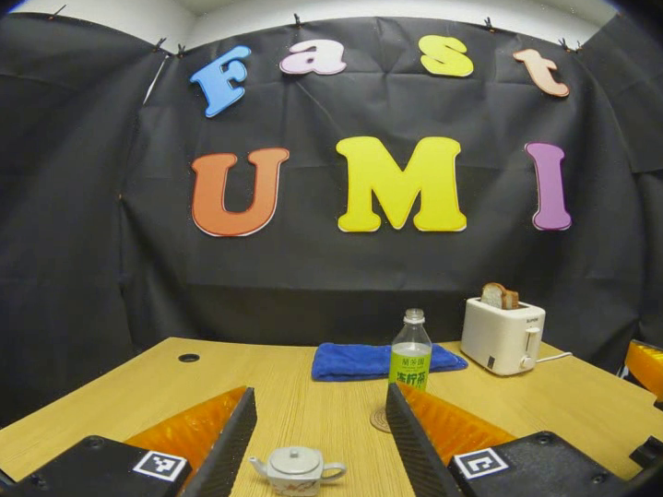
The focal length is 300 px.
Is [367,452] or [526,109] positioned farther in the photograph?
[526,109]

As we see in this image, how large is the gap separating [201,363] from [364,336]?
1.358ft

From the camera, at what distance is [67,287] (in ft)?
1.89

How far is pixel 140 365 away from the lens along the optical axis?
20.52 inches

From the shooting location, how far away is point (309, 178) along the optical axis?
77.6 cm

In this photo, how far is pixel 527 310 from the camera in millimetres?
490

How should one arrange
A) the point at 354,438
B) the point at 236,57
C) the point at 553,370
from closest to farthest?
the point at 354,438, the point at 553,370, the point at 236,57

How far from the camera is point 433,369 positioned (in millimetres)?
546

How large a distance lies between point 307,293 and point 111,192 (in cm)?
73.4

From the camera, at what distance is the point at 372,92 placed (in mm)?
761

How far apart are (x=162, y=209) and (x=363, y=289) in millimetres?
650

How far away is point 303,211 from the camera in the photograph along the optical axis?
2.508 ft

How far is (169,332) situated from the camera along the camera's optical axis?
0.78m

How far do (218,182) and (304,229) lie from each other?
12.58 inches

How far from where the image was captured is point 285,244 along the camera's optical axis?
756 mm

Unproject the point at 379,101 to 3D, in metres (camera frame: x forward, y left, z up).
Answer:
(0.756, -0.142, 0.487)

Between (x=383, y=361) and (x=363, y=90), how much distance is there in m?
0.83

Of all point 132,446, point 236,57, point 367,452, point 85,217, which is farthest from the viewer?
point 236,57

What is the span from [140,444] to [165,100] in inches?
46.13

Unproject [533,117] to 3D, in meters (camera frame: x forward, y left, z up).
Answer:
(0.677, -0.634, 0.480)

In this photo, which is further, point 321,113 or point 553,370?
point 321,113

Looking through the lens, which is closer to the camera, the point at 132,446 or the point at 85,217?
the point at 132,446

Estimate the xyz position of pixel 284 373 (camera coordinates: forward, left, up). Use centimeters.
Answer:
(56.3, 9.8, -29.9)
